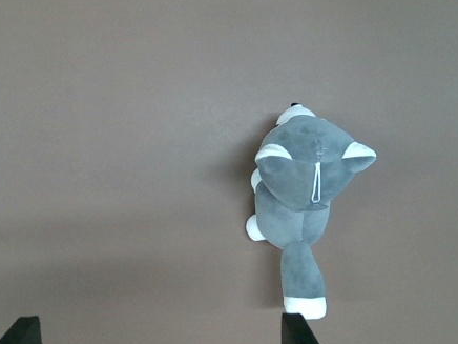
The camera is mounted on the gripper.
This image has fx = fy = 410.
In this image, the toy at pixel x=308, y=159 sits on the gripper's right.
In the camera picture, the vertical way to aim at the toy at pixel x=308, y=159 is up.
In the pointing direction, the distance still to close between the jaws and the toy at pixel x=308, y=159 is 30 cm.
